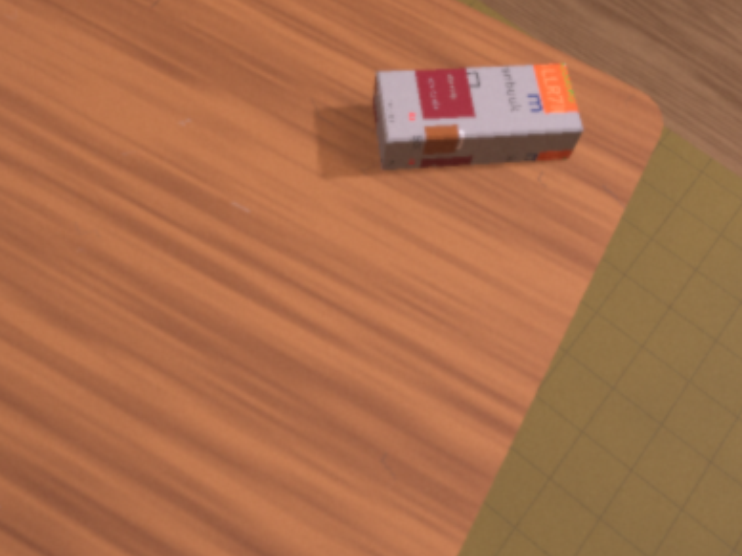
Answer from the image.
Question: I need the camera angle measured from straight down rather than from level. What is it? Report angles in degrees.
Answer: 24°.

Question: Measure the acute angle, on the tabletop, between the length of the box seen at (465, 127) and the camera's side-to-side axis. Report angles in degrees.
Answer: 7°.

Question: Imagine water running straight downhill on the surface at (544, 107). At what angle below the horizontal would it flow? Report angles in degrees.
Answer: 0°.

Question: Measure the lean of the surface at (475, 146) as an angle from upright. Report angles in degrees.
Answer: 1°.

